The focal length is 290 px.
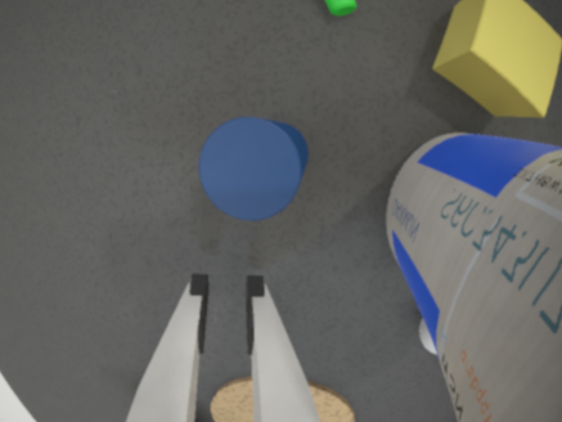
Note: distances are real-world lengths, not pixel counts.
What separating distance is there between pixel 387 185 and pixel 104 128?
13.4 centimetres

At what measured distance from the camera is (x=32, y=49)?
0.109 metres

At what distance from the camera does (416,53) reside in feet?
0.308

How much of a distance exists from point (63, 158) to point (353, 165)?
0.152 m

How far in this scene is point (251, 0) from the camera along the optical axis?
9.6cm

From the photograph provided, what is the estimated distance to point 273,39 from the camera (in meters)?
0.100

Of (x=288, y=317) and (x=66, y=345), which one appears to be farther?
(x=66, y=345)

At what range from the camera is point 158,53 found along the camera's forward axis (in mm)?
106

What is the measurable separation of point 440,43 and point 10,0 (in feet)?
0.876

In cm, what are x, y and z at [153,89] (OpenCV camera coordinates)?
(-5.5, -5.6, 11.1)

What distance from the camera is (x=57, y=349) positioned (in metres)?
0.186

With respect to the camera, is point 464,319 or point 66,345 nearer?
point 464,319

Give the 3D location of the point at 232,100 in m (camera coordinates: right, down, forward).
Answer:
(-0.019, -0.045, 0.109)

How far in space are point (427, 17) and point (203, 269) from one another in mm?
153

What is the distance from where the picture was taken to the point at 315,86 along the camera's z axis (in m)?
0.104

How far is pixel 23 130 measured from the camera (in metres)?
0.125
